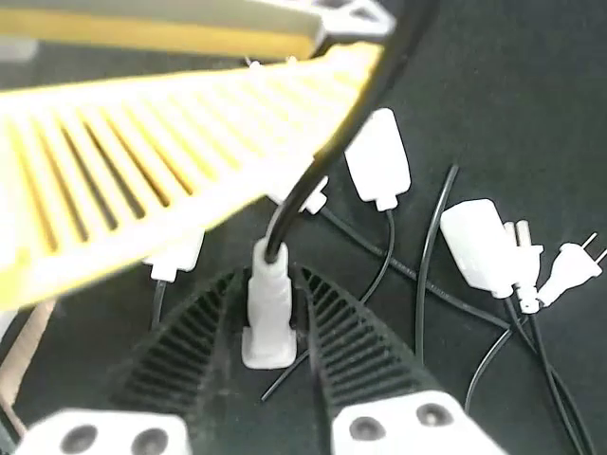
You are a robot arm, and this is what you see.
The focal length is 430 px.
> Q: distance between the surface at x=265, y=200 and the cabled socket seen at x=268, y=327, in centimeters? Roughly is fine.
13 cm.
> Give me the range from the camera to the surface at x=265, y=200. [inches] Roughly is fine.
10 in.
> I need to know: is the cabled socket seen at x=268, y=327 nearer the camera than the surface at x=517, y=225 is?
Yes.
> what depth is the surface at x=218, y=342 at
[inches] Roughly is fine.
4 in.
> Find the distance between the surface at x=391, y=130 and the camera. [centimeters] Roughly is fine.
25 cm.
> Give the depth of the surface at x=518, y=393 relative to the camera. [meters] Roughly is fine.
0.25 m.
